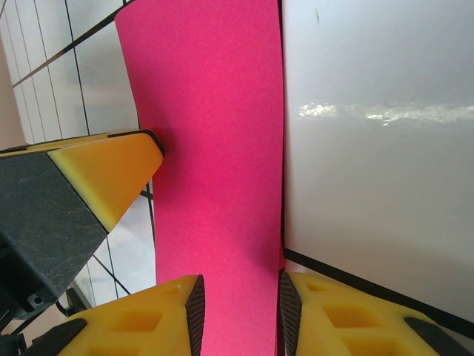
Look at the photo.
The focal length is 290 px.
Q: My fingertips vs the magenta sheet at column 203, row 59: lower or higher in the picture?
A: lower
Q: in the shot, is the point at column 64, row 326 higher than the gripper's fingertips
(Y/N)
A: N
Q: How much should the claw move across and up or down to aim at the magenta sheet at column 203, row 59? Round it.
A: 0.01 metres left and 0.06 metres up
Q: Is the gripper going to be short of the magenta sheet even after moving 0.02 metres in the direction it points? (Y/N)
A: Y
